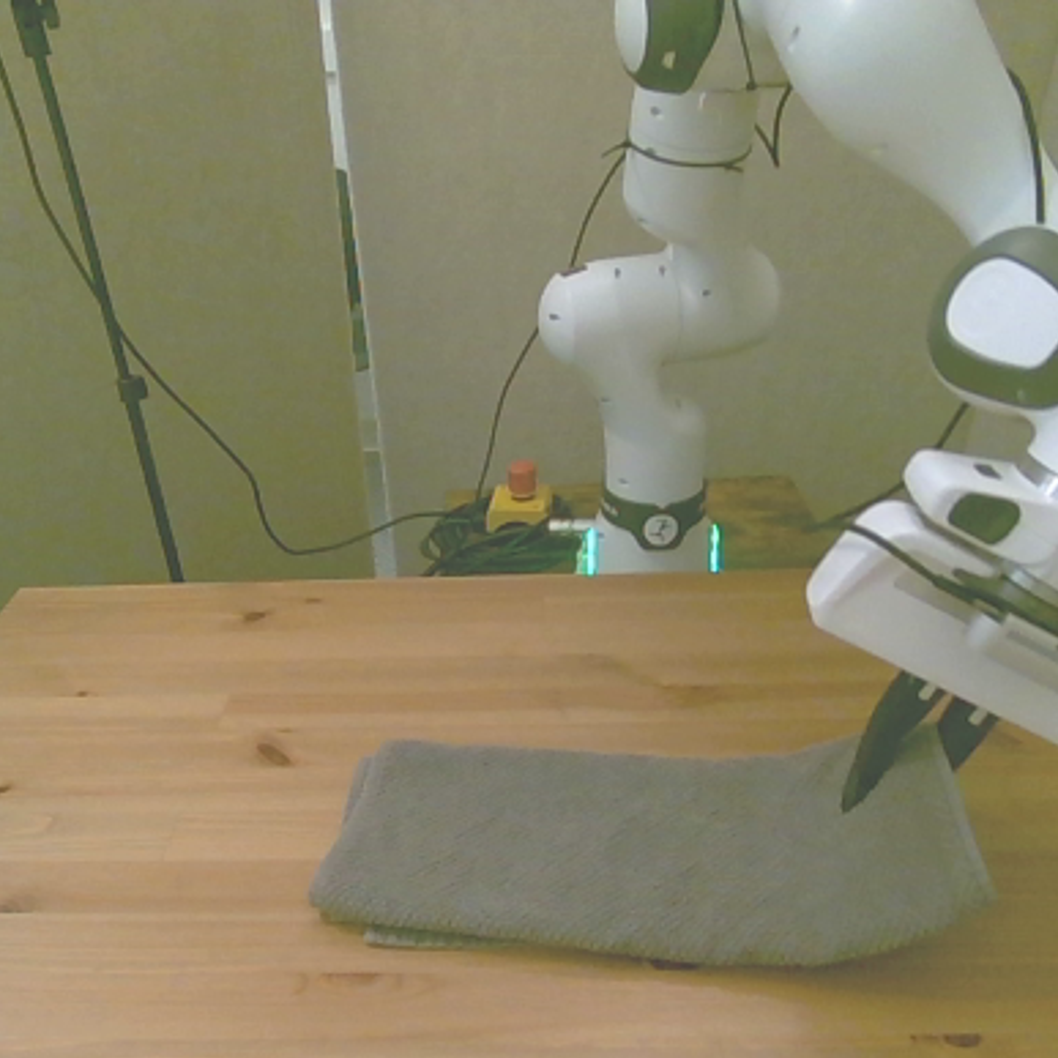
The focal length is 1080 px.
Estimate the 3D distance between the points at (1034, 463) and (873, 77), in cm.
26.7
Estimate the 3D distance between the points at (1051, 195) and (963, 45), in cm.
10.2
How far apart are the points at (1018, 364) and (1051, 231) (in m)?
0.073
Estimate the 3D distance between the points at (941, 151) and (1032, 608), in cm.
31.0
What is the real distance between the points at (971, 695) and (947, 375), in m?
0.172
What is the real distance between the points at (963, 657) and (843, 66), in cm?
35.9
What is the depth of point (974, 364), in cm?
54.9
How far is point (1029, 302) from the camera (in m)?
0.527
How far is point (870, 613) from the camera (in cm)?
57.3
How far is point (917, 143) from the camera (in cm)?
66.1
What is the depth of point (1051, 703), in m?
0.579
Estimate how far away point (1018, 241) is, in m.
0.540
